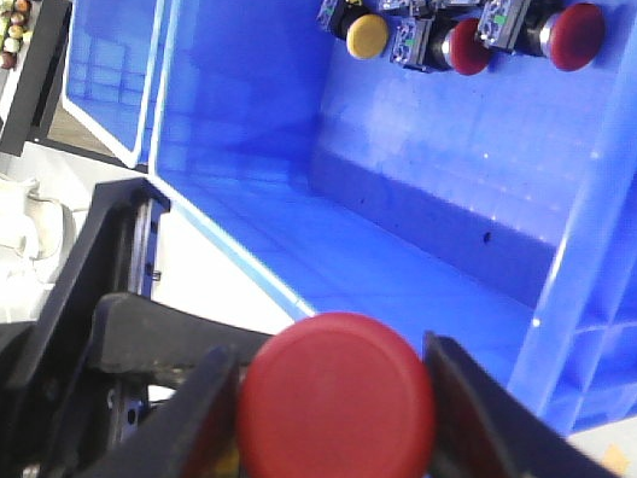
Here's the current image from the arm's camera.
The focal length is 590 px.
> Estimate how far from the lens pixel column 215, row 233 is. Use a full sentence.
Judging by eye, pixel column 215, row 233 is 17.1 inches from the camera.
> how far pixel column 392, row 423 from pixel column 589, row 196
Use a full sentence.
The Euclidean distance from pixel column 392, row 423 to pixel column 589, row 196 measures 5.0 inches.
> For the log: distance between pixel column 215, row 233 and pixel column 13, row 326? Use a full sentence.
The 3D distance between pixel column 215, row 233 and pixel column 13, row 326 comes to 10.3 inches.
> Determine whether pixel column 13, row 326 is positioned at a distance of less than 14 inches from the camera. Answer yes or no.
yes
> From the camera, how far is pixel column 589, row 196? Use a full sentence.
The estimated depth of pixel column 589, row 196 from the camera is 7.5 inches.
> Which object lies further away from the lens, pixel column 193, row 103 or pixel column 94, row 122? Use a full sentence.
For pixel column 193, row 103 versus pixel column 94, row 122, the deeper object is pixel column 94, row 122.
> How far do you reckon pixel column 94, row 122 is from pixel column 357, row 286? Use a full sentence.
A string stretched from pixel column 94, row 122 to pixel column 357, row 286 would measure 21.6 inches.
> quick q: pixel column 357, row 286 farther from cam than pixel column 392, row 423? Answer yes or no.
yes
